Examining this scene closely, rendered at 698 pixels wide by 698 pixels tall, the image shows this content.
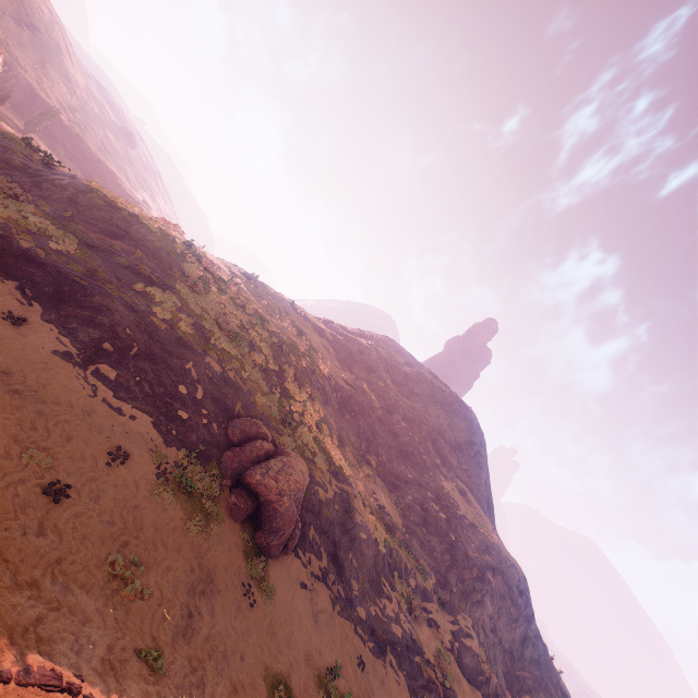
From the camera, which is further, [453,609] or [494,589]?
[494,589]

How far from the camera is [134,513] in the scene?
9.82 m

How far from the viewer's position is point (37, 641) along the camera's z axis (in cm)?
541

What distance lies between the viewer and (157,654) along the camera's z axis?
23.4 ft

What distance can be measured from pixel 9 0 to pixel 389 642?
326ft

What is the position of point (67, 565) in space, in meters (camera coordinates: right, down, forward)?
(-5.69, 4.37, 7.04)

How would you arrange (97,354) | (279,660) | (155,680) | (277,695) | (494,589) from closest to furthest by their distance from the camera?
1. (155,680)
2. (277,695)
3. (279,660)
4. (97,354)
5. (494,589)

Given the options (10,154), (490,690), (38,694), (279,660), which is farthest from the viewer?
(490,690)

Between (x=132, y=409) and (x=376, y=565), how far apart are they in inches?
600

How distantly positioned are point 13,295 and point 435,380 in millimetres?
54923

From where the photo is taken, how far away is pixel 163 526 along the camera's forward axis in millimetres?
10367

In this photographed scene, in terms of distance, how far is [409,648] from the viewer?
58.5ft

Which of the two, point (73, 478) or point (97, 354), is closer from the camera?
point (73, 478)

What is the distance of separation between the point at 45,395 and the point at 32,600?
6071 mm

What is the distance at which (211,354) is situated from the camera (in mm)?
17031

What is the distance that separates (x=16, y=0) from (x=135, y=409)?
89499 millimetres

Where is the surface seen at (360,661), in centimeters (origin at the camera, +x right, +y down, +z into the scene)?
(47, 1293, 1444)

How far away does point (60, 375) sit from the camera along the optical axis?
1095cm

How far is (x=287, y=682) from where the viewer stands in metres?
10.2

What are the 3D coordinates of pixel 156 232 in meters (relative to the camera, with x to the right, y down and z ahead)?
(-11.28, -6.81, 20.45)

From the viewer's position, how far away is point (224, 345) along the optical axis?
59.5 feet

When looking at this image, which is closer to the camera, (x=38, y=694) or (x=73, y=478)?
(x=38, y=694)

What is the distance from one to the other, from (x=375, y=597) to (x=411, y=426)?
896 inches
